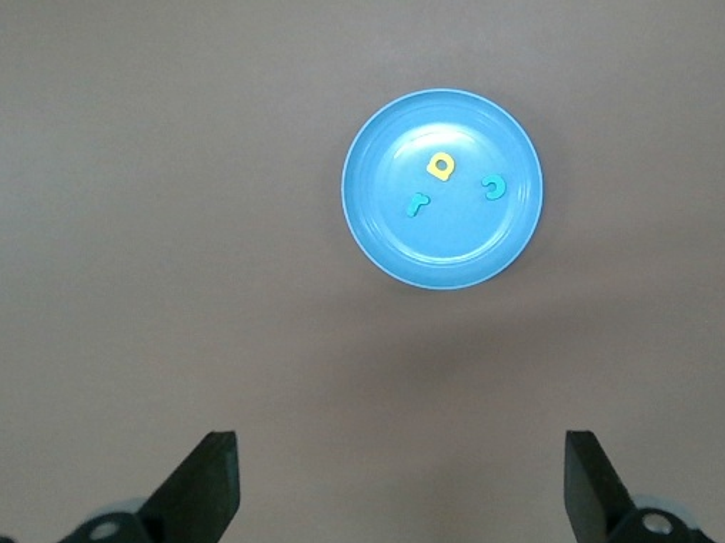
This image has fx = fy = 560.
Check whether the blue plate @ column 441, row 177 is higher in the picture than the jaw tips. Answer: Yes.
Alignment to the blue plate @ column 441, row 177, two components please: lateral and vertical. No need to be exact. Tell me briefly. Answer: Shift 13 mm to the right and 84 mm up.
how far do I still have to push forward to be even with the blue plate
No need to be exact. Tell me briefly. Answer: 400 mm more.
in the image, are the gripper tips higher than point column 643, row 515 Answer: Yes.
